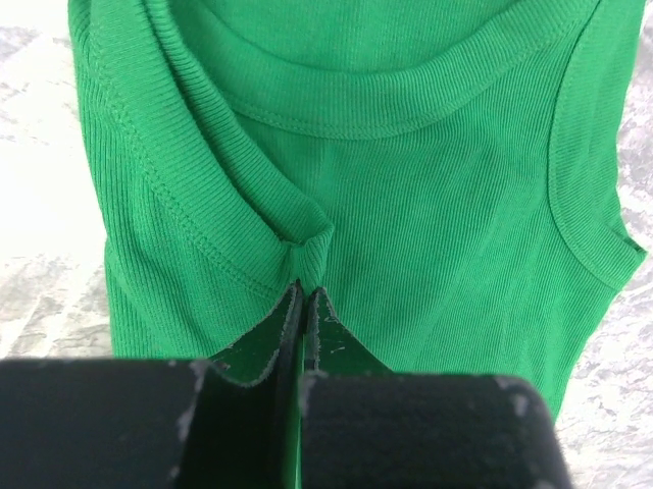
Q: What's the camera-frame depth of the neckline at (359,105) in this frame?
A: 0.160m
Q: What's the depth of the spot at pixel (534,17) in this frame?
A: 0.159m
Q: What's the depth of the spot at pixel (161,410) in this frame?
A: 0.031m
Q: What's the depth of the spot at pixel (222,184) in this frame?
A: 0.149m
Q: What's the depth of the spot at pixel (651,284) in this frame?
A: 0.255m
